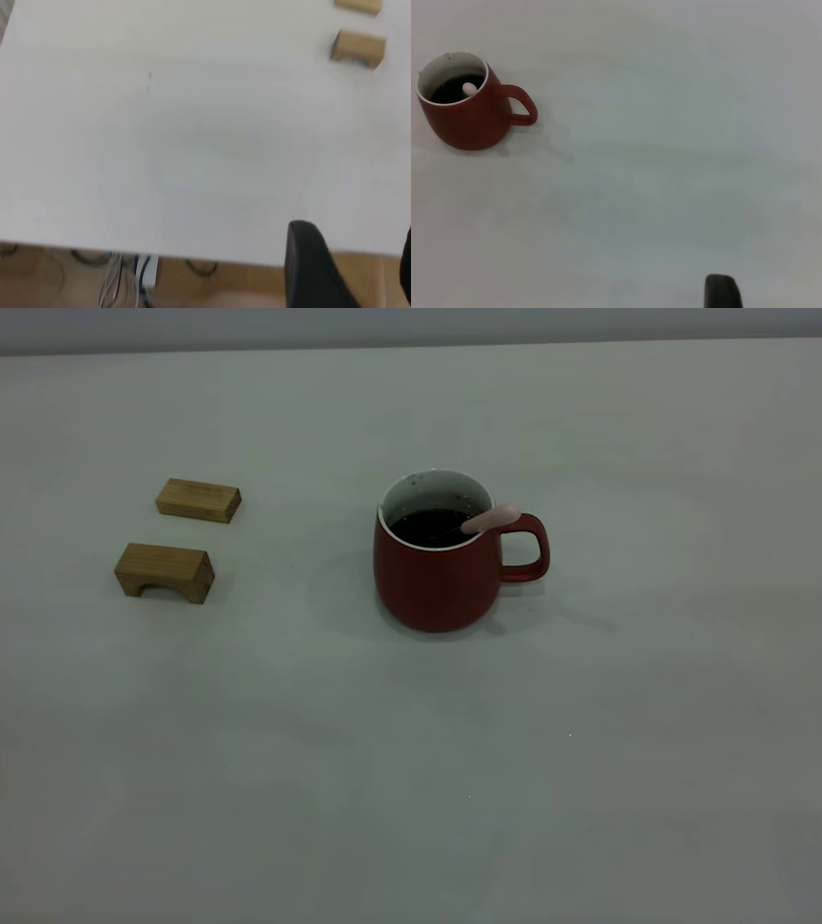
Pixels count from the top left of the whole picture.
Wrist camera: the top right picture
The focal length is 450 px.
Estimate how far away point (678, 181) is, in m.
0.55
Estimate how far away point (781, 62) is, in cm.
64.0
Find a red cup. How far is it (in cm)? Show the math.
Pixel: (466, 118)
Edges: (428, 122), (500, 82)
Size in the image = √((500 - 428)² + (122 - 82)²) = 82 px
Actual size ≈ 9.1 cm
Distance = focal length · actual size / size in the image = 450 · 9.1 / 82 = 49.9 cm
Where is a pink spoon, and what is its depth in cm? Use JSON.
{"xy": [468, 88], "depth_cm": 52.5}
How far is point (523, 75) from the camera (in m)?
0.62
